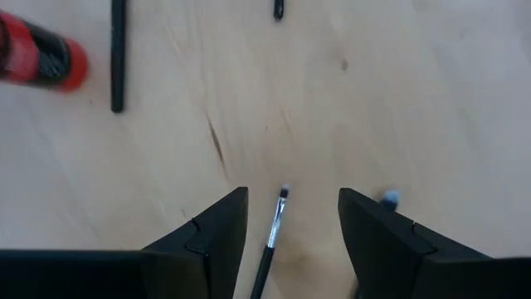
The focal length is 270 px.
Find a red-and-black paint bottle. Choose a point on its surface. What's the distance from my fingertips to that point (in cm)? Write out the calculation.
Where the fingertips would meet: at (292, 199), depth ≈ 11.0 cm
Red-and-black paint bottle: at (43, 58), depth ≈ 13.4 cm
Forward = object depth − fingertip depth = 13.4 − 11.0 = 2.4 cm
Right of the fingertips ≈ -12.4 cm
Down from the fingertips ≈ -6.6 cm
Straight-line distance = √(forward² + right² + down²) = √(2.4² + (-12.4)² + (-6.6)²) = 14.3 cm
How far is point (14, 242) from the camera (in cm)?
17.5
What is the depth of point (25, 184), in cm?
17.2
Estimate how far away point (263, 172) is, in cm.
16.3
